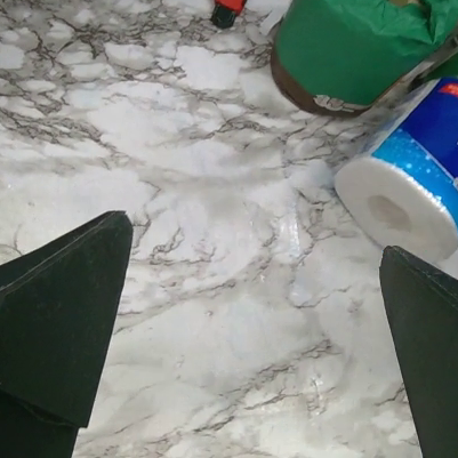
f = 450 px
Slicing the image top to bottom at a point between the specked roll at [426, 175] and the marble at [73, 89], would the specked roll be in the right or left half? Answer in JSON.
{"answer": "right"}
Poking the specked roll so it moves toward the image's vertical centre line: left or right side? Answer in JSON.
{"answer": "right"}
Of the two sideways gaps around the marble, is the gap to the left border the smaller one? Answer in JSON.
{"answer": "yes"}
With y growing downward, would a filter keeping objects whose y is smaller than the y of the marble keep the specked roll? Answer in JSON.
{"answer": "no"}
